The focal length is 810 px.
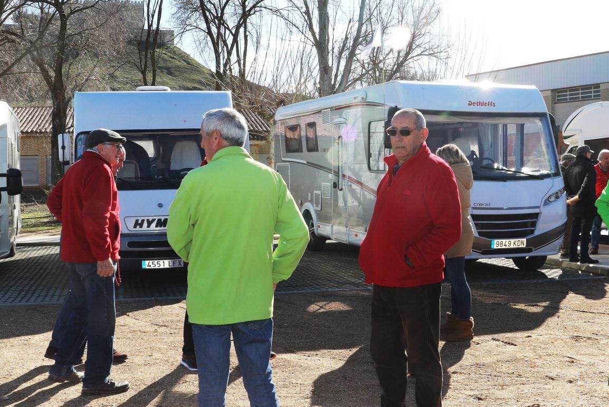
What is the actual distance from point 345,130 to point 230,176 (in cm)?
921

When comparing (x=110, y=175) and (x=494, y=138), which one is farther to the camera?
(x=494, y=138)

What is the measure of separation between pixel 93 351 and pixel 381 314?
231 cm

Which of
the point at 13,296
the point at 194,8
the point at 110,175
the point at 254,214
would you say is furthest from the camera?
the point at 194,8

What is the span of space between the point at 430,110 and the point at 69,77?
28.7 metres

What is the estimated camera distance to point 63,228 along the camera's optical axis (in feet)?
19.7

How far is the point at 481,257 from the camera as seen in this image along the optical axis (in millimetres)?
11935

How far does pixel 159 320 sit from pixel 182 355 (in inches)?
88.6

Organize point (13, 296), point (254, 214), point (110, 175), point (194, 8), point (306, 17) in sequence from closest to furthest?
1. point (254, 214)
2. point (110, 175)
3. point (13, 296)
4. point (306, 17)
5. point (194, 8)

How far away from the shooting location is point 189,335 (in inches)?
263

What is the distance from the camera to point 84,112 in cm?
1158

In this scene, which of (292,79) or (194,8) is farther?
(194,8)

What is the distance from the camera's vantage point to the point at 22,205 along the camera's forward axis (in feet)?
127

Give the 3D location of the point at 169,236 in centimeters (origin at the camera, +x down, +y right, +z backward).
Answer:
(17, -68, -412)

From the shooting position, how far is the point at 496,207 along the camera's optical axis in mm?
11441

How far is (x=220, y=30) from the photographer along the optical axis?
3653cm

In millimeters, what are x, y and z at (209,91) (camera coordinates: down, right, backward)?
(-1632, -1389, -11854)

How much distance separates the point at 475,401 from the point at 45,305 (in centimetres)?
604

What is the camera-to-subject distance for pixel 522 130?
39.4ft

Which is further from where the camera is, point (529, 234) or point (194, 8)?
point (194, 8)

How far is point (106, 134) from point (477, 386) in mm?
3363

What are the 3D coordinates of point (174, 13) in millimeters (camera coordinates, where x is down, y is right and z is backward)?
(-8688, -5941, -37232)

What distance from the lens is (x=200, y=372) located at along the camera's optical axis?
416cm
